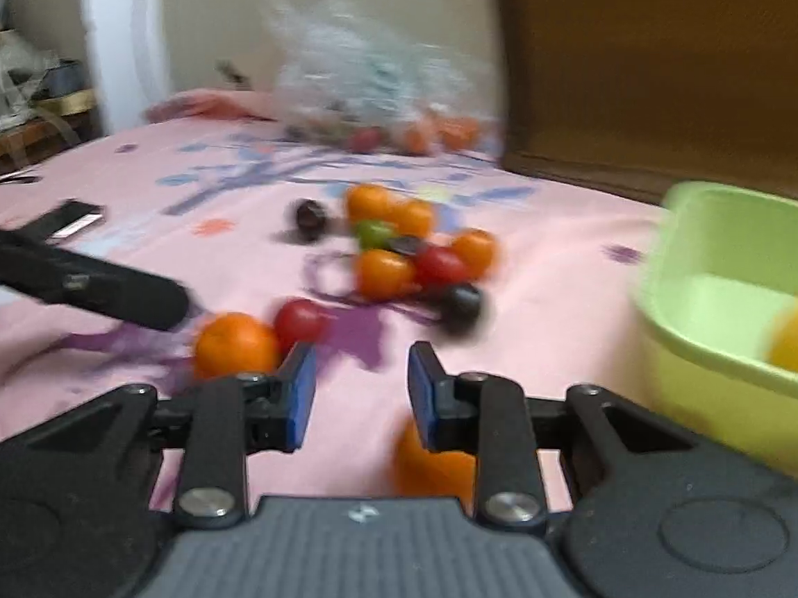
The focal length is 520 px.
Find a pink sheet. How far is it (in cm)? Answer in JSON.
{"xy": [199, 198], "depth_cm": 44.4}
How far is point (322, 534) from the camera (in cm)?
5.0
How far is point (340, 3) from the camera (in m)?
0.592
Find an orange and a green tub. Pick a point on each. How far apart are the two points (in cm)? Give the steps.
Orange: pixel (234, 343), depth: about 19.6 cm
Green tub: pixel (736, 254), depth: about 24.7 cm
Offset in the image plane: about 27.2 cm
Depth offset = 24.7 - 19.6 = 5.1 cm
Distance = sqrt(offset in the image plane^2 + depth offset^2) = sqrt(27.2^2 + 5.1^2) = 27.7 cm
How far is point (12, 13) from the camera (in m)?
1.003
